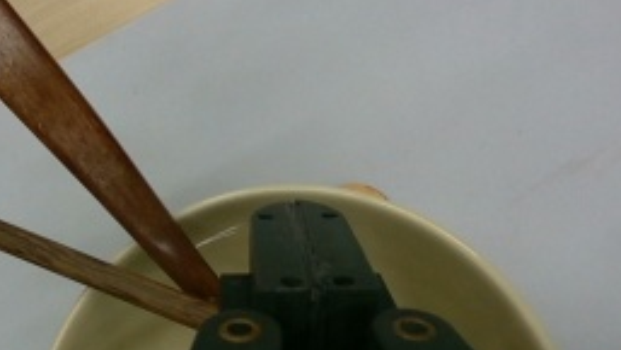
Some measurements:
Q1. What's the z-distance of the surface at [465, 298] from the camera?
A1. It's roughly 12.5 cm from the lens.

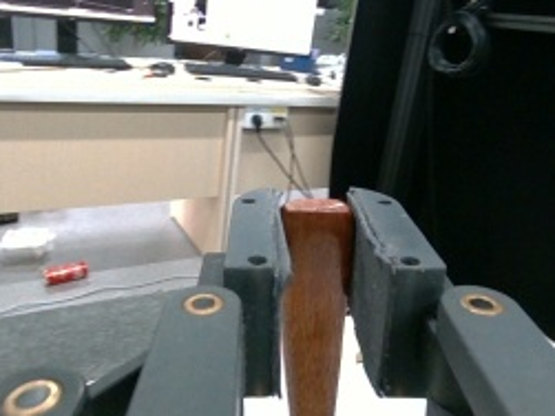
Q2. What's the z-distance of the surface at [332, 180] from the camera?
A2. It's roughly 173.9 cm from the lens.

